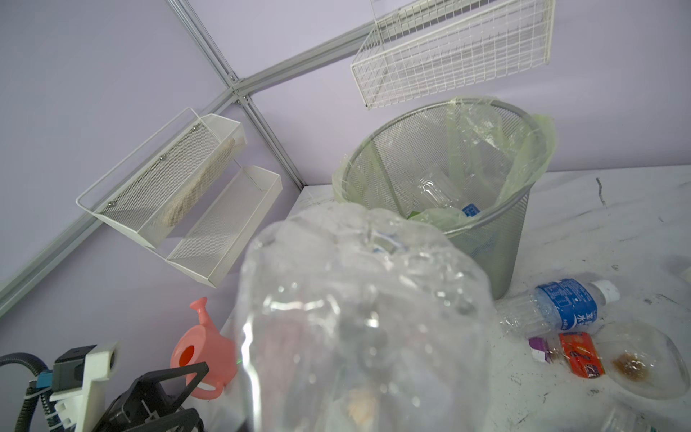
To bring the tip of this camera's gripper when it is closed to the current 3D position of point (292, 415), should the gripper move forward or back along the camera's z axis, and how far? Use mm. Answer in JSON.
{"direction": "back", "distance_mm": 33}

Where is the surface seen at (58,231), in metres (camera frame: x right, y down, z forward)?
(-0.544, 0.041, 0.466)

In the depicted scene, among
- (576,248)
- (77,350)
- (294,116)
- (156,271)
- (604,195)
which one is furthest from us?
(294,116)

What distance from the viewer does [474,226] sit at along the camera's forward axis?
24.8 cm

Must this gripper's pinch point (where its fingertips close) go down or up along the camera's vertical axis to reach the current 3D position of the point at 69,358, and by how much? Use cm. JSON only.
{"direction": "down", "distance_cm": 9.6}

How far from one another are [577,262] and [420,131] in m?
0.352

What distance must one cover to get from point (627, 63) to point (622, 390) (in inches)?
18.51

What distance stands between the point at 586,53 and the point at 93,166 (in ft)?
3.133

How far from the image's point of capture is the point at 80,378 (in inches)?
10.04

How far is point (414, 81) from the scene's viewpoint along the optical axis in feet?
1.726

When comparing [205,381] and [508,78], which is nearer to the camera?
[508,78]

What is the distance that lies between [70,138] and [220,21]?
420mm

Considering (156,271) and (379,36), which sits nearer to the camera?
(379,36)

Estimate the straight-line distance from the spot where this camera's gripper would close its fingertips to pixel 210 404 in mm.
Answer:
667

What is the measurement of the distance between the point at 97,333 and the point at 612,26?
107.8 cm

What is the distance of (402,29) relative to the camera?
471mm

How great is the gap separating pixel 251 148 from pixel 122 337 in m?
0.569

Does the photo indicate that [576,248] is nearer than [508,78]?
Yes

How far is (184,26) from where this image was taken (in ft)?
2.128

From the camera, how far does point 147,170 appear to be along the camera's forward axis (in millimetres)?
566

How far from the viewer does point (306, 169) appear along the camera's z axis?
0.939m

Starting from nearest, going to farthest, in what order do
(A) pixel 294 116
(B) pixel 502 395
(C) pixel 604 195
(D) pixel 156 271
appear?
(B) pixel 502 395, (C) pixel 604 195, (D) pixel 156 271, (A) pixel 294 116

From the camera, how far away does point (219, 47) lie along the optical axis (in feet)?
2.249

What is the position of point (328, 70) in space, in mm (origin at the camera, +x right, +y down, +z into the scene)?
(-34, -327, 615)

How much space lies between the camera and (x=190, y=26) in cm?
64.6

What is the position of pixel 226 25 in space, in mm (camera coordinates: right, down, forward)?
(-298, -444, 630)

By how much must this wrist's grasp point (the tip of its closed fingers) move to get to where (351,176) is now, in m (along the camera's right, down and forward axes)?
(0.017, -0.102, 0.319)
